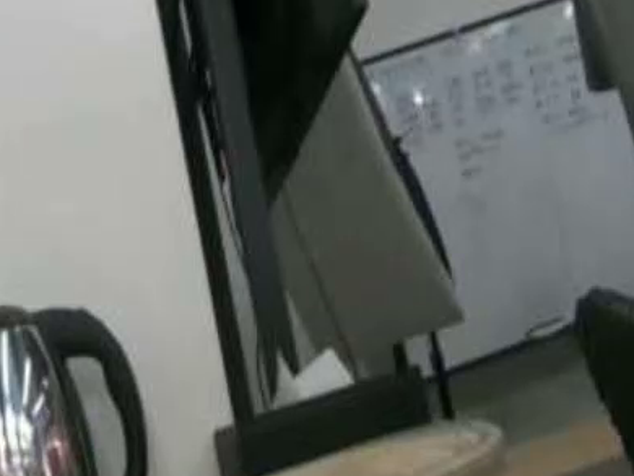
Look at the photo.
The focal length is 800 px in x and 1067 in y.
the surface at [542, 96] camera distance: 2.984 m.
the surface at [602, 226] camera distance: 2.973 m.
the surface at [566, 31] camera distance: 3.037 m.
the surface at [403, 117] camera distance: 2.909 m.
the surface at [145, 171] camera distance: 0.893 m.
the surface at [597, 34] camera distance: 1.498 m.
